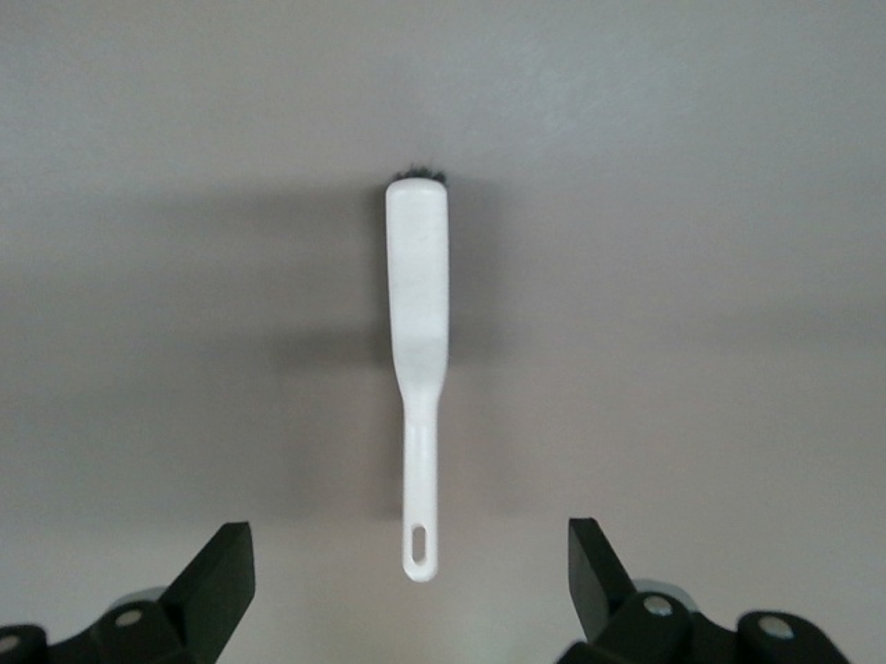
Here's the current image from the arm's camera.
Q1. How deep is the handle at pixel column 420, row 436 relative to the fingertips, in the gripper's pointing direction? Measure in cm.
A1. 21.0 cm.

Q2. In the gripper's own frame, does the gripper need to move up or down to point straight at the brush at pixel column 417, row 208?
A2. Up.

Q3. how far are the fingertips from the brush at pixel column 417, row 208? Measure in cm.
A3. 21.1 cm.

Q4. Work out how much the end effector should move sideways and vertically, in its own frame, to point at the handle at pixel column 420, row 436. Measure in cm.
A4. 0.6 cm to the left, then 3.6 cm down.

